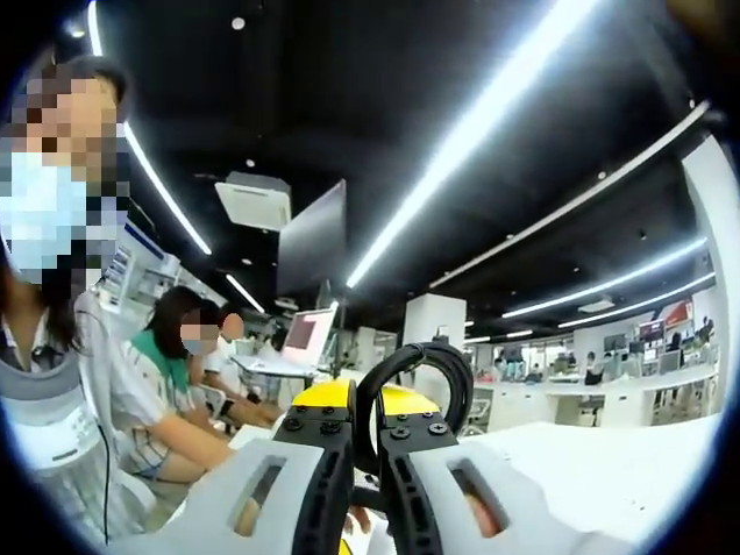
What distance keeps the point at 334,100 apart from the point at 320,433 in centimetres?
218.6

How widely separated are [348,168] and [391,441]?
2.600m

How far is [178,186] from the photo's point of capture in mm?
2580

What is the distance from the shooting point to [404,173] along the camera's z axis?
236.5 centimetres

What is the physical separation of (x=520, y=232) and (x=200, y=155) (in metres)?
4.121

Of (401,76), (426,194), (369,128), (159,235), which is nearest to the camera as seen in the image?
(401,76)

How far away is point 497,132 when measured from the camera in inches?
65.98

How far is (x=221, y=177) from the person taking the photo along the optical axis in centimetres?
247.8

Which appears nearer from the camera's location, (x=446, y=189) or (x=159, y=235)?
(x=446, y=189)

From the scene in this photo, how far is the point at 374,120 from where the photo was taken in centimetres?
180.3

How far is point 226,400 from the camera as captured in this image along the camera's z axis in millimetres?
1291

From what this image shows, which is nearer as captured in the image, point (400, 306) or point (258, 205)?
point (258, 205)

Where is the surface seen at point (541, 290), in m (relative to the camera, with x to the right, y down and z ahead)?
(3.569, 0.268, 4.209)

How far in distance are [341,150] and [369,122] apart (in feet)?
1.440

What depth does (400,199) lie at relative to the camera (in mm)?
2745

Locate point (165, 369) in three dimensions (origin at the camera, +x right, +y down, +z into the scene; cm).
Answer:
(-68.4, 31.0, 56.8)

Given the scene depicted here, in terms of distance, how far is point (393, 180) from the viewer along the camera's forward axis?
2.474m

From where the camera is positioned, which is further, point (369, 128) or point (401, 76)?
point (369, 128)

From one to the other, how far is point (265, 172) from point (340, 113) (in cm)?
119.3

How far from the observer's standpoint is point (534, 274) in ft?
12.281

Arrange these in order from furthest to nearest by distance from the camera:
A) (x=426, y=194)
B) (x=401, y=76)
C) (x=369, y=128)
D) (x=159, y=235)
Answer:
(x=159, y=235) → (x=426, y=194) → (x=369, y=128) → (x=401, y=76)

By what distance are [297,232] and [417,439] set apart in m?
1.138

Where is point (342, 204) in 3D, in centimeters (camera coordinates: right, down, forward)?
(-9.8, -26.3, 85.2)
